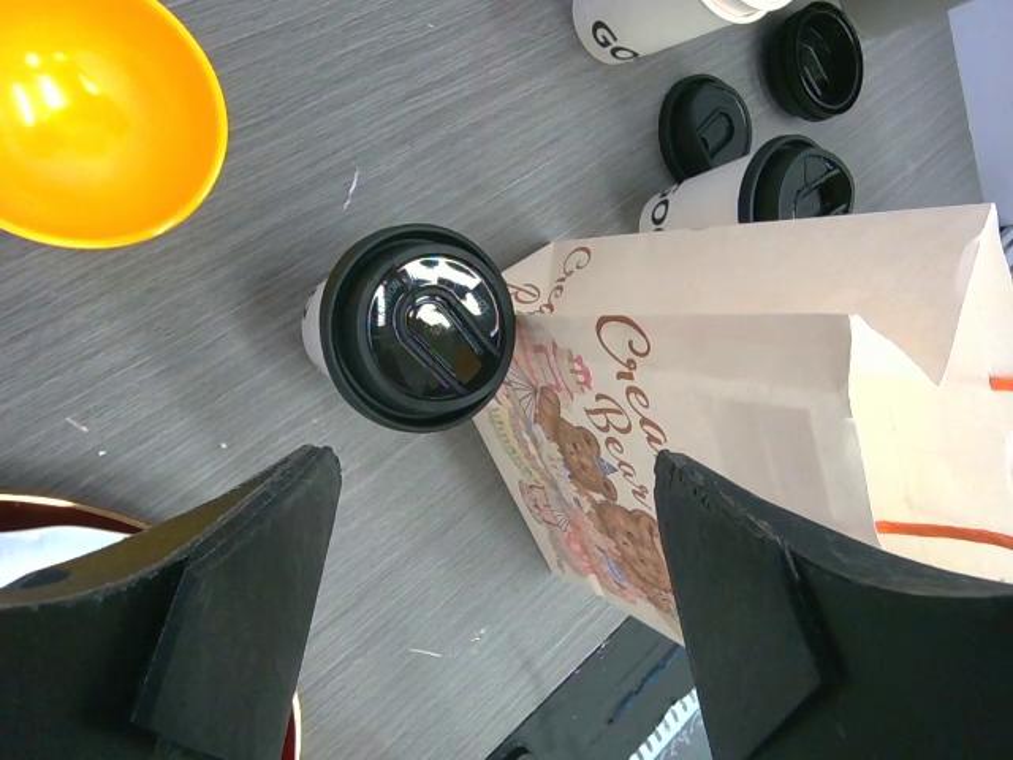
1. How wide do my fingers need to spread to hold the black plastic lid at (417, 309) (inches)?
about 3.2 inches
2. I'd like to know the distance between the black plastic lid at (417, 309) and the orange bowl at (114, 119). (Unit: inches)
about 6.7 inches
